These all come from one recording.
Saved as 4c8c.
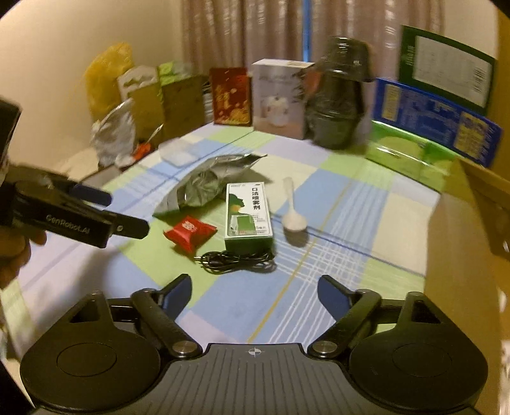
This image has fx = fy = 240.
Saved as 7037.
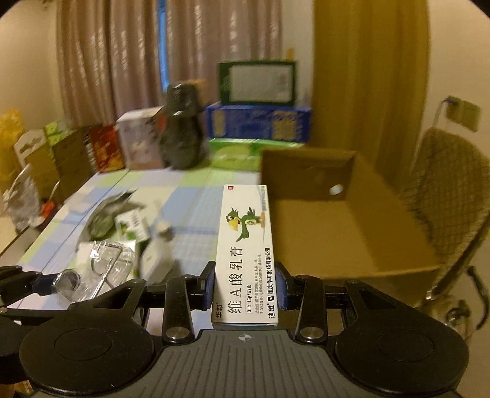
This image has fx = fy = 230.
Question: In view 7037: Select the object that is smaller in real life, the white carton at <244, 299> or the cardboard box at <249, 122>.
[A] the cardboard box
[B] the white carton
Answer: B

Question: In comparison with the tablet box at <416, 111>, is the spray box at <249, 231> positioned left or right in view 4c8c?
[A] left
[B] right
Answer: A

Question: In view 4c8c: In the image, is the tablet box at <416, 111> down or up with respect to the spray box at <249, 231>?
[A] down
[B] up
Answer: B

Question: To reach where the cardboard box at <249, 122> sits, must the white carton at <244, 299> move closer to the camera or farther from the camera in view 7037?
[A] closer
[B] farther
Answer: B

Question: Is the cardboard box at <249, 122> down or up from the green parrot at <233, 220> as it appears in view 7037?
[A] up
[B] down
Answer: A

